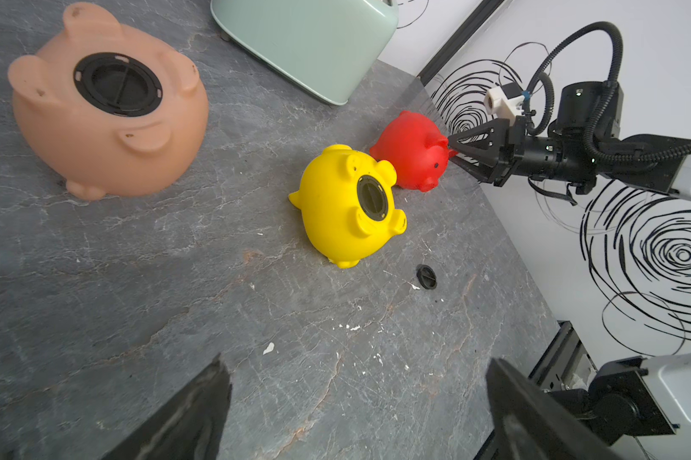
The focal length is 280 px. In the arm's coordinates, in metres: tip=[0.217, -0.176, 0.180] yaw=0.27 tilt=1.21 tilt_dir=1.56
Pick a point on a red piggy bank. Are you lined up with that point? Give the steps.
Red piggy bank: at (411, 145)
Where the gripper would land if it went straight down: (212, 406)
Error right in the picture ≈ 0.169 m
Error up in the picture ≈ 0.306 m
Picture right, in the arm's axes = (cos(yaw), sin(yaw)) = (cos(0.27), sin(0.27)) = (0.964, 0.267)
Picture up, in the arm's axes = (-sin(yaw), cos(yaw)) = (-0.267, 0.964)
Move = error right × picture right + error up × picture up = 0.169 × (0.964, 0.267) + 0.306 × (-0.267, 0.964) = (0.081, 0.340) m
Target = tip + move = (0.217, -0.176) + (0.081, 0.340) = (0.298, 0.164) m
Distance to move = √(0.081² + 0.340²) = 0.350 m
Lined up (within 0.02 m)? 0.350 ≥ 0.02, so no
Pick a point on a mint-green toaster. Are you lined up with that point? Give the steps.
Mint-green toaster: at (293, 6)
Where the gripper would land if it went straight down: (212, 406)
Error right in the picture ≈ -0.044 m, after correcting for the viewing angle (in raw pixels, the point is right of the landing spot)
Error up in the picture ≈ 0.391 m
Picture right, in the arm's axes = (cos(yaw), sin(yaw)) = (cos(0.27), sin(0.27)) = (0.964, 0.267)
Picture up, in the arm's axes = (-sin(yaw), cos(yaw)) = (-0.267, 0.964)
Move = error right × picture right + error up × picture up = -0.044 × (0.964, 0.267) + 0.391 × (-0.267, 0.964) = (-0.147, 0.365) m
Target = tip + move = (0.217, -0.176) + (-0.147, 0.365) = (0.070, 0.189) m
Distance to move = √((-0.147)² + 0.365²) = 0.393 m
Lined up (within 0.02 m)? 0.393 ≥ 0.02, so no
